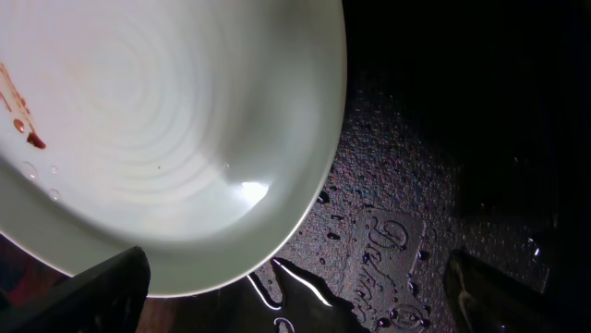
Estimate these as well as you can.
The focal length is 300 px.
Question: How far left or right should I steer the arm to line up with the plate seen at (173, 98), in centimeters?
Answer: 4.8 centimeters to the left.

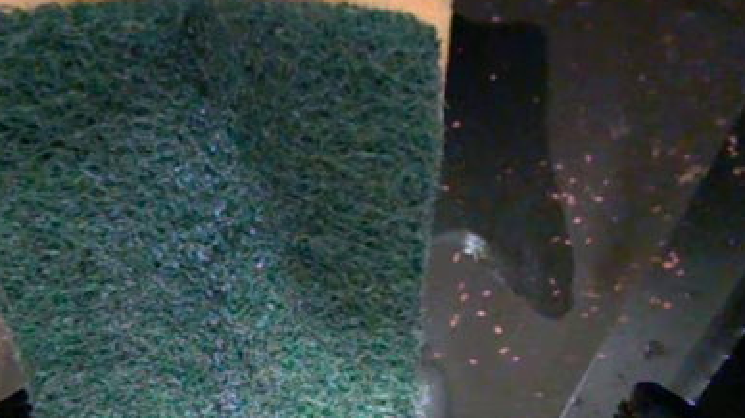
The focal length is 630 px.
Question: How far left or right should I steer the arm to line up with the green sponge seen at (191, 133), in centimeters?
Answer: 1.6 centimeters to the left.

